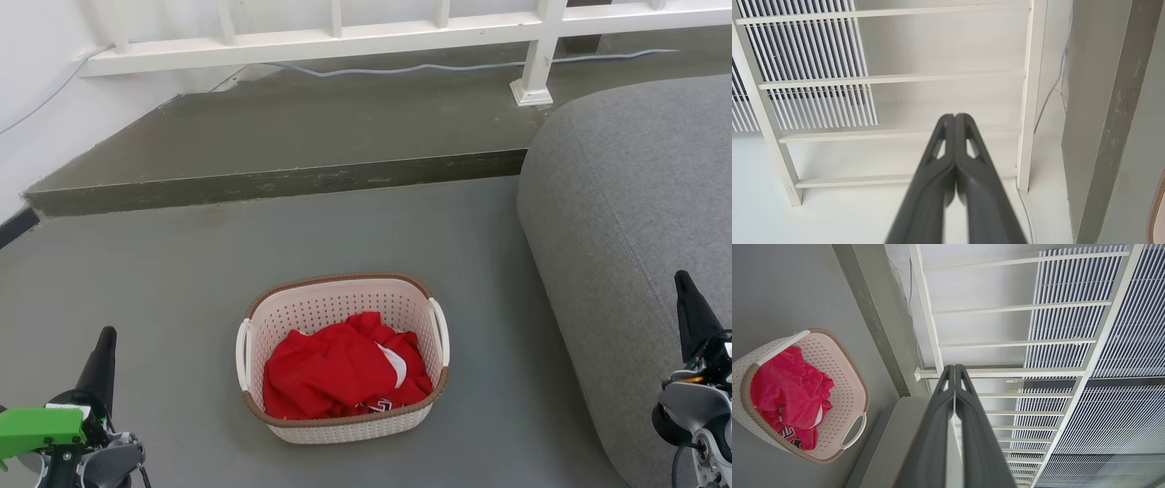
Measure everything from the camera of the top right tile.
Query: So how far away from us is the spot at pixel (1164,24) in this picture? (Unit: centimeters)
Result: about 54.6cm
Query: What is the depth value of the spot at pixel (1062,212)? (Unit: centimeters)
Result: about 103.1cm
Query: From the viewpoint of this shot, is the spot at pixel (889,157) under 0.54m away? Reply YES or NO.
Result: NO
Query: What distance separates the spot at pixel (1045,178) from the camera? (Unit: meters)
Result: about 1.053m
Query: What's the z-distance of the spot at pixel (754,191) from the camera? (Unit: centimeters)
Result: about 102.0cm
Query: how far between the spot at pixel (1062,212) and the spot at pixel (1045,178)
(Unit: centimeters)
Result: about 12.7cm
